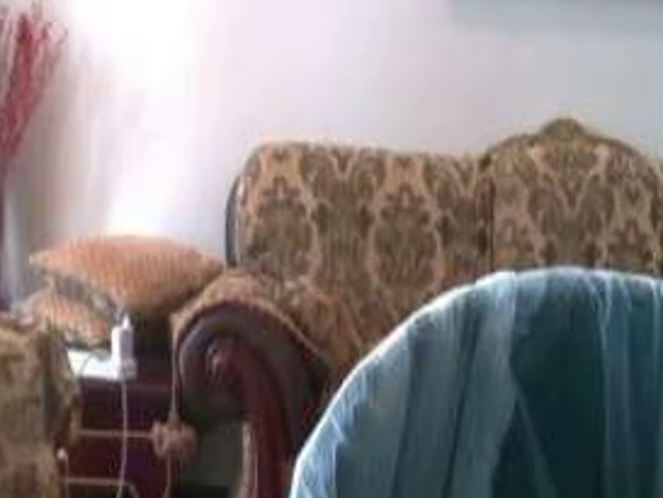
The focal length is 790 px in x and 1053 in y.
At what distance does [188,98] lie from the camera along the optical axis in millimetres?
2610

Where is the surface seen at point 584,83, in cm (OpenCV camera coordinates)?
(79.8, -38.8, 271.8)

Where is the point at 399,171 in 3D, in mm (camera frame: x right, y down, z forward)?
(190, -167, 2398)

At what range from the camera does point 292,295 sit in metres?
1.918

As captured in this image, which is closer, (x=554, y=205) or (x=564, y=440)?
(x=564, y=440)

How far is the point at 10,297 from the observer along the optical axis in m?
2.448

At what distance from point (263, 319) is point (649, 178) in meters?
1.330

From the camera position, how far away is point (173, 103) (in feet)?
8.549

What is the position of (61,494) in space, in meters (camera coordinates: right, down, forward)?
(-0.423, 0.286, 1.173)

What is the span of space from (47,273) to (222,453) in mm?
708

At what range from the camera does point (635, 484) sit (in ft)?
0.838

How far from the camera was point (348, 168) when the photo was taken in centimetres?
238.1

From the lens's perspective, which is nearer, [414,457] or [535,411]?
[414,457]

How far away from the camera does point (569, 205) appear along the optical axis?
2433 millimetres

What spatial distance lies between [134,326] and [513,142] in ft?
4.114

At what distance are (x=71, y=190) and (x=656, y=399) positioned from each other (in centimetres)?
252.9

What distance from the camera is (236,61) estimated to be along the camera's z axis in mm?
2621

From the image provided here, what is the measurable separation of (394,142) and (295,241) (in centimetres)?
52.5

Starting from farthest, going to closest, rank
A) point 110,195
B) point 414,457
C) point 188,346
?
point 110,195, point 188,346, point 414,457

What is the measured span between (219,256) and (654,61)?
4.833ft

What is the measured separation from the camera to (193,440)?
173.7 cm

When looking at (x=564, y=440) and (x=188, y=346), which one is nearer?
(x=564, y=440)

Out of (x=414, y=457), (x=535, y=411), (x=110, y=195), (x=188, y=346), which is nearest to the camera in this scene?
(x=414, y=457)
